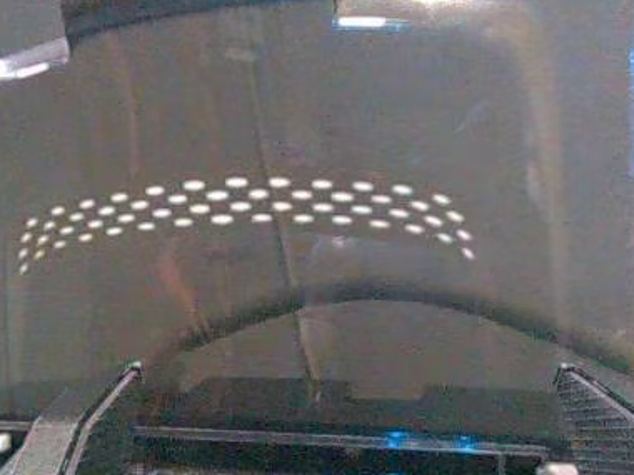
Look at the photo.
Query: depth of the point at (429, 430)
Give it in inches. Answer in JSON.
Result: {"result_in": 13.9}
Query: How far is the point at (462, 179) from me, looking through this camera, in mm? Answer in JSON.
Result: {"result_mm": 330}
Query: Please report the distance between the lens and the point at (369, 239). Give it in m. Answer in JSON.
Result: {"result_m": 0.345}
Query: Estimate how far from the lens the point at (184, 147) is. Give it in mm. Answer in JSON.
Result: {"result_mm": 357}
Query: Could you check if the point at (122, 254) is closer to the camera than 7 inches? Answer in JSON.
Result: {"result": false}
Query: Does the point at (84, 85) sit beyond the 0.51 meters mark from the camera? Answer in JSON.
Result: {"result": false}
